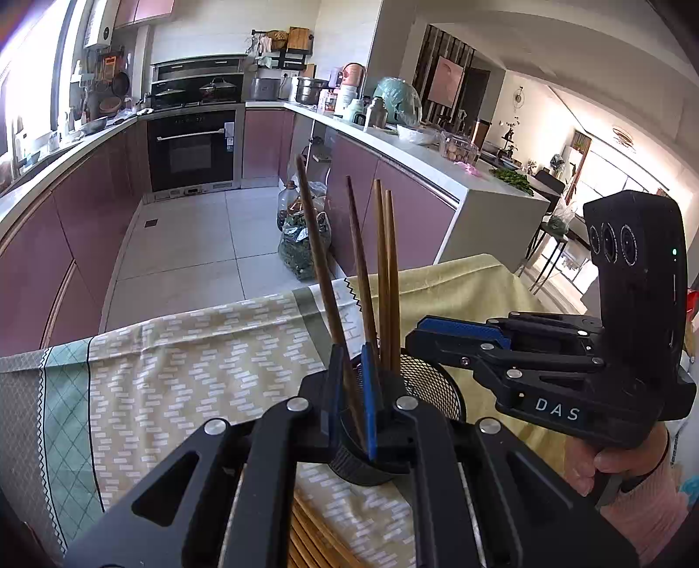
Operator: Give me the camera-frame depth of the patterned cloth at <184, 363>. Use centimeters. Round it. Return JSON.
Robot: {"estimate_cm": 23}
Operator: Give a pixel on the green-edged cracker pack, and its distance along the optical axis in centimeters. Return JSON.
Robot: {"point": null, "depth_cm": null}
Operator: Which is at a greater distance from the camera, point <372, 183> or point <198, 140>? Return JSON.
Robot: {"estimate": "point <198, 140>"}
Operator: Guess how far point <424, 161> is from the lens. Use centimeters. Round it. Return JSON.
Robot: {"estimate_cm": 72}
